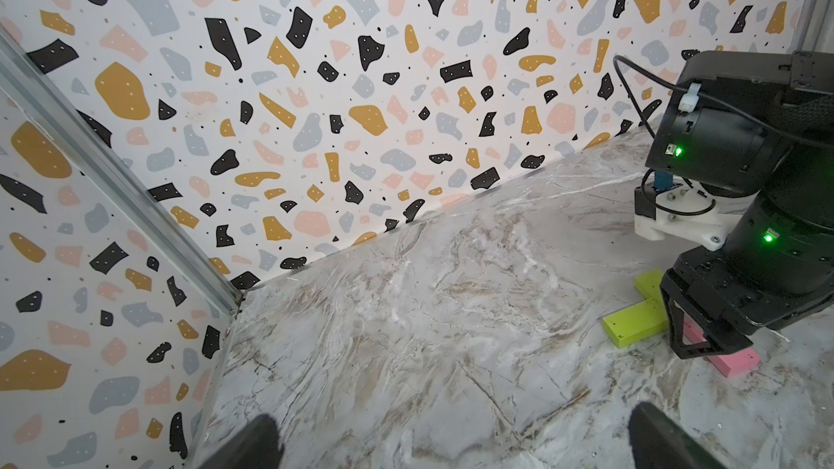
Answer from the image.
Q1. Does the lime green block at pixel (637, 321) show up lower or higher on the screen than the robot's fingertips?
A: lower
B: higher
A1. B

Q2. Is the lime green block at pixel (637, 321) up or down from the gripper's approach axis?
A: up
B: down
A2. B

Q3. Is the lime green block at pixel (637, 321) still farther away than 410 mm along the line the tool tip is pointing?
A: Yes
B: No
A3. B

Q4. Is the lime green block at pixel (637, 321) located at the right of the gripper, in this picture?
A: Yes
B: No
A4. A

